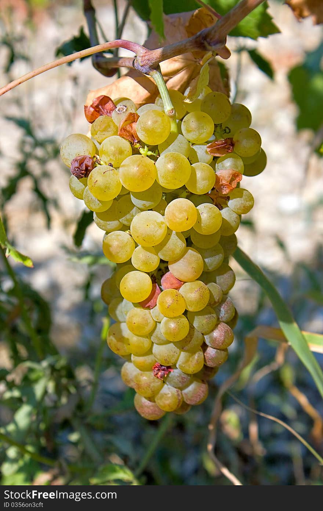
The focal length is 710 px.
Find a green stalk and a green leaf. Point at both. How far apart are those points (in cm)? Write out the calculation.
Green stalk: at (164, 98), depth: about 33.3 cm
Green leaf: at (112, 474), depth: about 49.3 cm
Difference in the image plane: about 22.8 cm
Depth difference = 49.3 - 33.3 = 16.0 cm
Distance = sqrt(difference in the image plane^2 + depth difference^2) = sqrt(22.8^2 + 16.0^2) = 27.9 cm
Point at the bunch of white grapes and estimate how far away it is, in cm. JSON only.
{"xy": [168, 238], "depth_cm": 35.2}
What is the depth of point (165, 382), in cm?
38.7
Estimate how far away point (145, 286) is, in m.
0.357
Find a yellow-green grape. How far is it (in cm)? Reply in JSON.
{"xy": [173, 170], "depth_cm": 33.1}
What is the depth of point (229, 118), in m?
0.364
